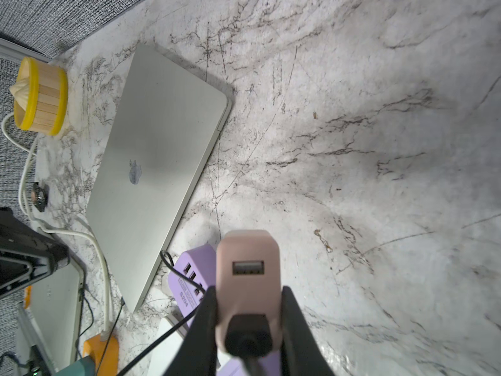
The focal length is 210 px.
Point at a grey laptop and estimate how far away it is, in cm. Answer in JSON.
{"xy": [173, 111], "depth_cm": 26.2}
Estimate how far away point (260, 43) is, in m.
0.209
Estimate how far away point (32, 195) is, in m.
0.557
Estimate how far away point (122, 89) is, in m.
0.362
